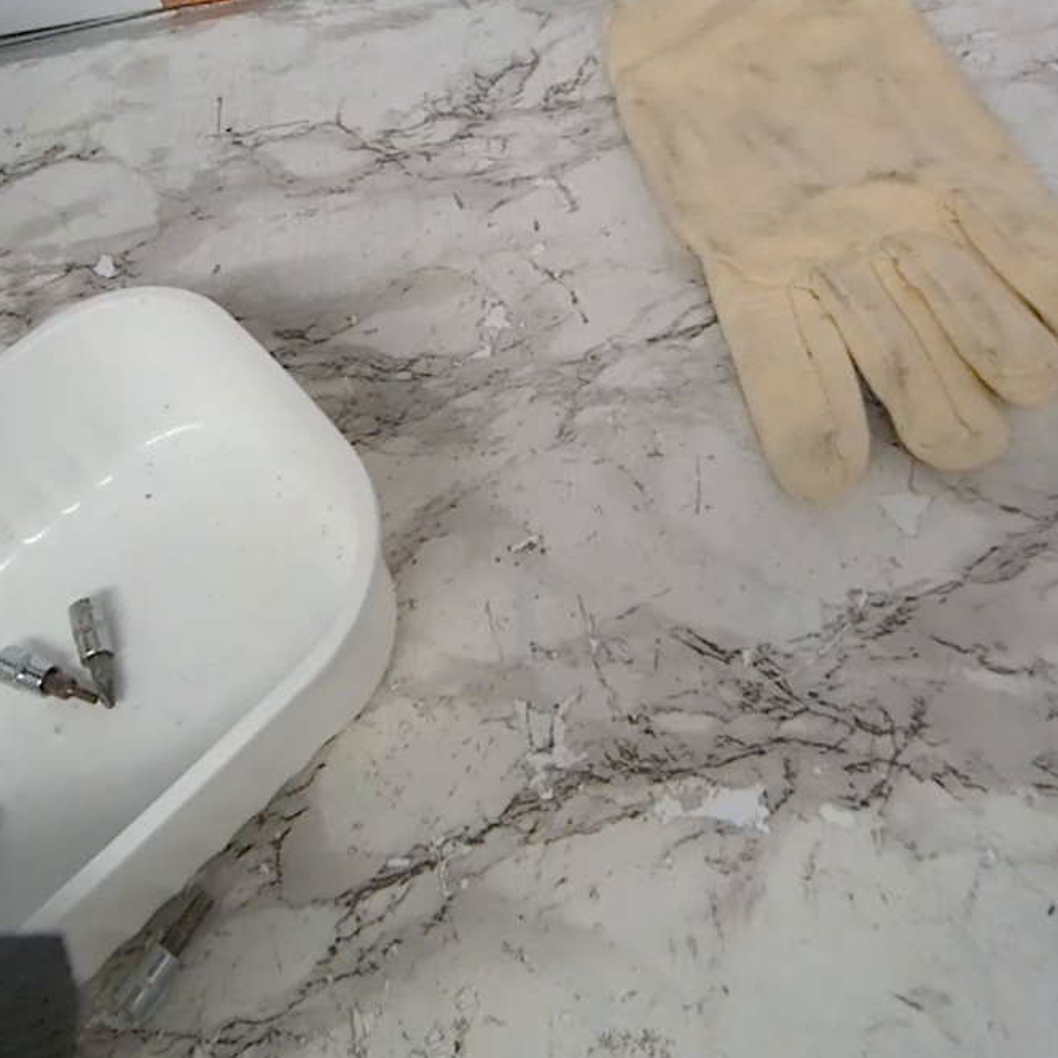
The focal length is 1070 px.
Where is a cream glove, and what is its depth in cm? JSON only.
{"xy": [851, 193], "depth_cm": 40.5}
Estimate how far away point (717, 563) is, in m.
0.35
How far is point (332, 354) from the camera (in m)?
0.42
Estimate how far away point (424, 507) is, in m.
0.38
